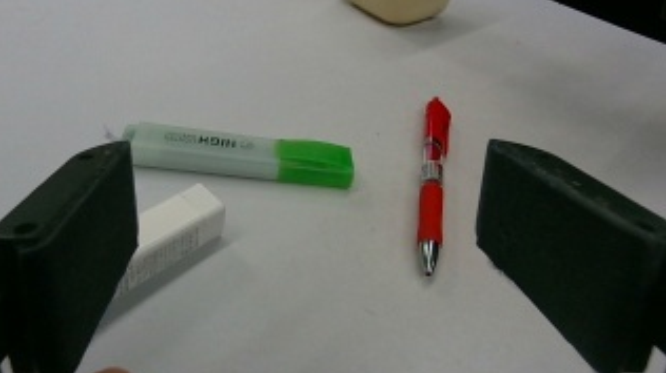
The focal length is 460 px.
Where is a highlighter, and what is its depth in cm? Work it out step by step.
Location: (296, 161)
Edges: (236, 175), (241, 135)
Apparent size = √((241 − 236)² + (175 − 135)²) = 40 px
Real size ≈ 2.2 cm
Depth = focal length × real size / apparent size = 460 × 2.2 / 40 = 25.3 cm
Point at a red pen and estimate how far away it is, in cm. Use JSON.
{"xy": [437, 116], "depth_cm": 29.1}
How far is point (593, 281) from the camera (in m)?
0.070
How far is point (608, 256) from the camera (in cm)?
6.7
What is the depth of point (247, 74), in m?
0.321
